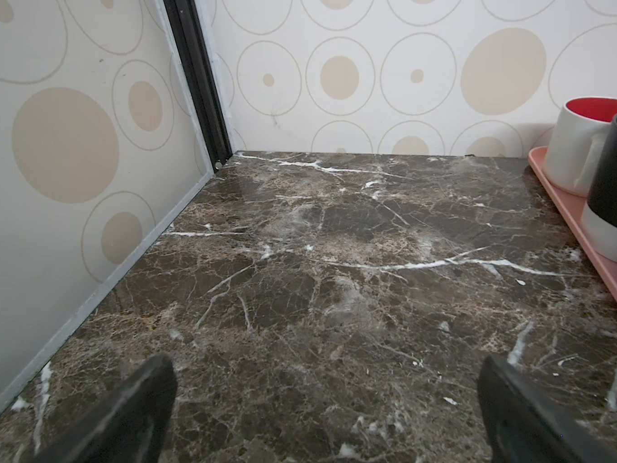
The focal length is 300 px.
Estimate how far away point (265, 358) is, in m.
0.219
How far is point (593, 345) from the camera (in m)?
0.209
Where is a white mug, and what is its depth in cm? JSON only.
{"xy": [581, 128], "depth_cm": 30.1}
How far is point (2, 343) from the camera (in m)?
0.247
